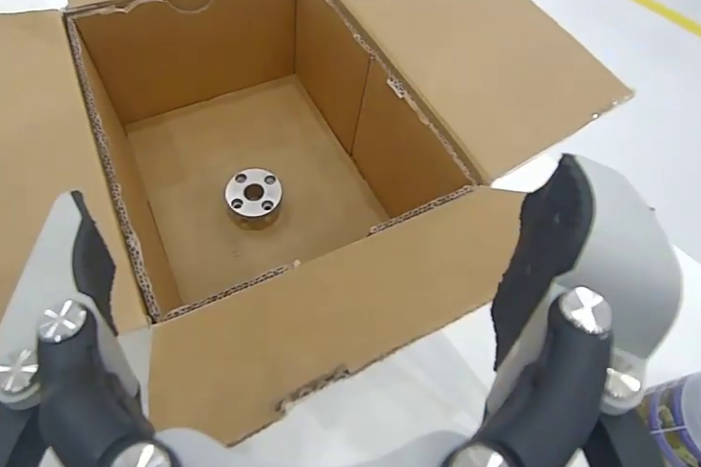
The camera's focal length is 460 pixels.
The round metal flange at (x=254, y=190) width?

5.5 cm.

